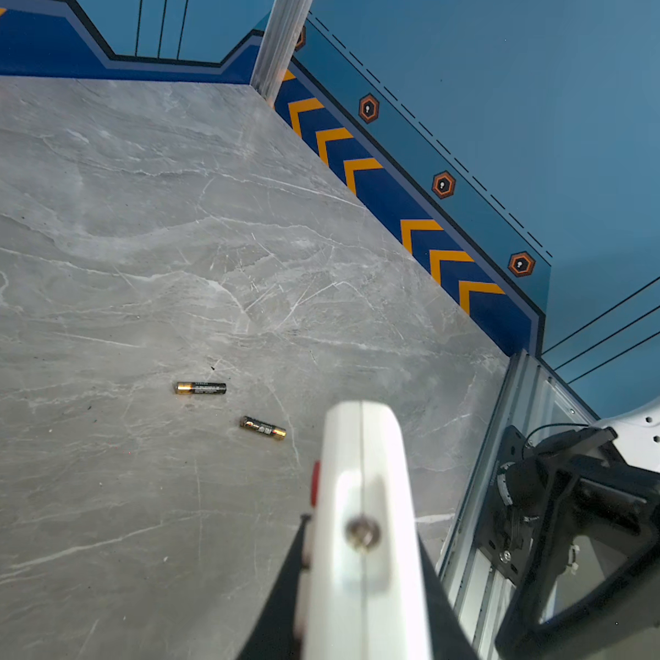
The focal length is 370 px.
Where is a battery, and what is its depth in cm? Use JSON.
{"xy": [254, 424], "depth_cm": 35.2}
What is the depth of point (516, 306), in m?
0.71
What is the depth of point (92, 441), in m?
0.28
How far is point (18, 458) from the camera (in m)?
0.26
